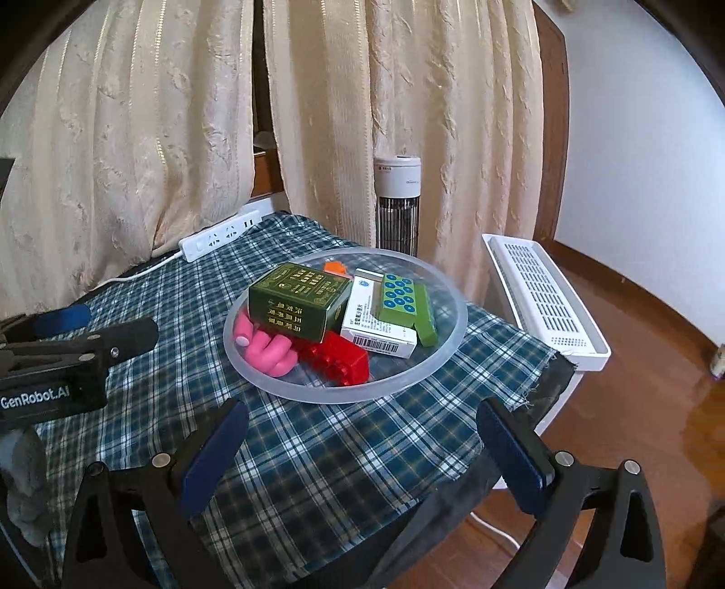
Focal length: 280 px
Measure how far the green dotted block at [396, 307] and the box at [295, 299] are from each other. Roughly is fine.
It's about 3 inches.
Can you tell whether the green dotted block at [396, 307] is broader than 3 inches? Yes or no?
No
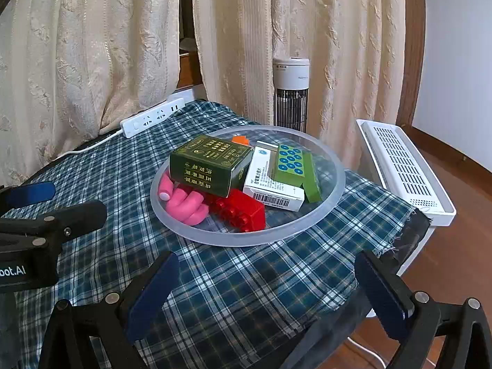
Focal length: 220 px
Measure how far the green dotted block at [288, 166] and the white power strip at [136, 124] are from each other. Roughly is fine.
It's about 17 inches.
